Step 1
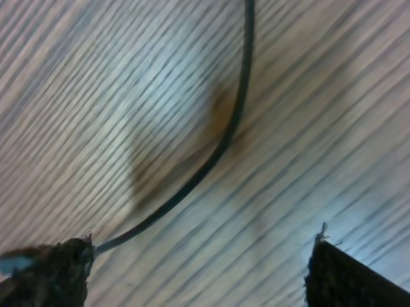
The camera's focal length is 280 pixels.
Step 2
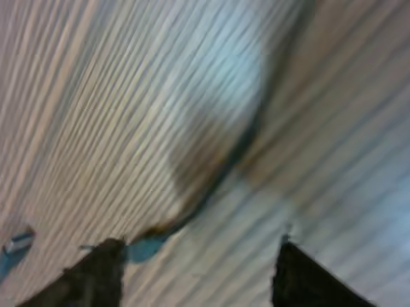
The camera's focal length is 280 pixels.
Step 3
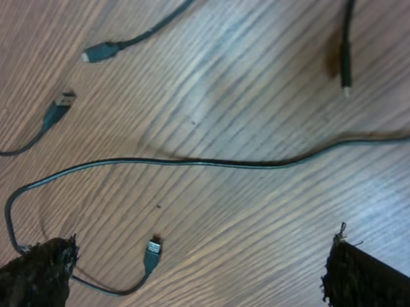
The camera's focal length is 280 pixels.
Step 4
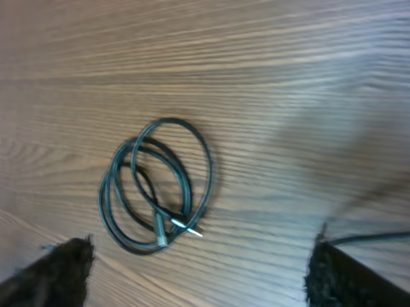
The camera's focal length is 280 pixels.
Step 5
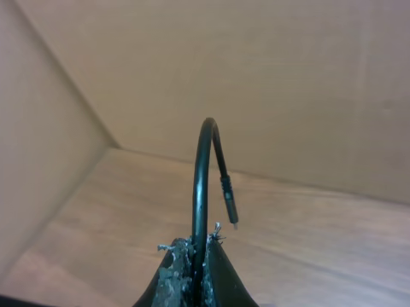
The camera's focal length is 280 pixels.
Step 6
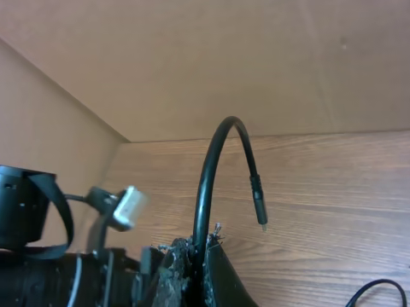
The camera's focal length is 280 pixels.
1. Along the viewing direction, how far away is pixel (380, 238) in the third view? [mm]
238mm.
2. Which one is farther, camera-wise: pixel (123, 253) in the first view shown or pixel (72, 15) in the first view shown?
Pixel (123, 253) in the first view shown.
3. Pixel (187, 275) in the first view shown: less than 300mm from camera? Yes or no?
Yes.
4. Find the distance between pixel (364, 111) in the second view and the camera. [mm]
105mm.
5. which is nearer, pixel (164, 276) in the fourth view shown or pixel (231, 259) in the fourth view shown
Pixel (231, 259) in the fourth view shown.
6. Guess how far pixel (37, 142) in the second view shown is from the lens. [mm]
154mm.
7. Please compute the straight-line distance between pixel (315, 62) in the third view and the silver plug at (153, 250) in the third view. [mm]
236mm.
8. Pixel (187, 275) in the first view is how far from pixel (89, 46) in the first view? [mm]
133mm.
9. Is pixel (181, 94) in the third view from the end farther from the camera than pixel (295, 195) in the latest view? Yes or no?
No.
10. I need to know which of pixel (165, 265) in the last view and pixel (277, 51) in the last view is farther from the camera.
Pixel (277, 51) in the last view.
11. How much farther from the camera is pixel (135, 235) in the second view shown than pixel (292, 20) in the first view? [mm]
32mm.
